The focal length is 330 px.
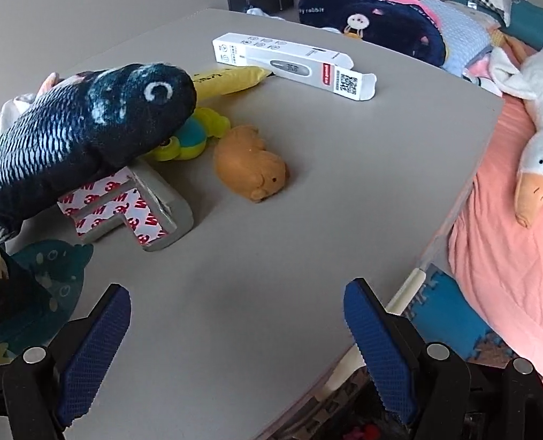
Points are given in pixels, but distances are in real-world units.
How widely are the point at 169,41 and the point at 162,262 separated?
35.4 centimetres

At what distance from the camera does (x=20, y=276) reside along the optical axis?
135mm

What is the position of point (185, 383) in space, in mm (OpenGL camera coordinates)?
(-36, -72, -128)

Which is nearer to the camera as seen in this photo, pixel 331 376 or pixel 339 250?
pixel 331 376

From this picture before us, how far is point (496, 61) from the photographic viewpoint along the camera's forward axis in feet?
2.27

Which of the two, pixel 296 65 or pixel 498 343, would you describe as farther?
pixel 498 343

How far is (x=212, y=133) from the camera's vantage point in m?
0.22

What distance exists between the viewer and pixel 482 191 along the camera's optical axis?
1.989ft

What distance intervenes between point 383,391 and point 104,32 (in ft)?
1.75

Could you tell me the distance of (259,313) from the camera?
0.488 ft

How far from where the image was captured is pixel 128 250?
0.17 meters

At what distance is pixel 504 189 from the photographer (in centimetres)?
56.8

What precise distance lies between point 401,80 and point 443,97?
0.04 m

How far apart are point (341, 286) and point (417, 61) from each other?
282mm

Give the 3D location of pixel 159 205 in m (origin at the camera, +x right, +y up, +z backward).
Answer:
(-0.060, 0.007, -0.170)

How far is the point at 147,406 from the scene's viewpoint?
0.12 m

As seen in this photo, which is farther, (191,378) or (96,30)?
(96,30)

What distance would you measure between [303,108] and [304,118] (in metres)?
0.01

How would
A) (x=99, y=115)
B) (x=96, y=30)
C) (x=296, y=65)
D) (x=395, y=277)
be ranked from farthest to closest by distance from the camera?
(x=96, y=30), (x=296, y=65), (x=395, y=277), (x=99, y=115)

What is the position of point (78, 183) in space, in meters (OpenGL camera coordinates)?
(-0.098, 0.018, -0.147)

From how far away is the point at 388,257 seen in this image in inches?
6.45

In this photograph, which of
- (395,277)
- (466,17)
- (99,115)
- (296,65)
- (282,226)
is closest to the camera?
(99,115)

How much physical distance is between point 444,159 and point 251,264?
154mm
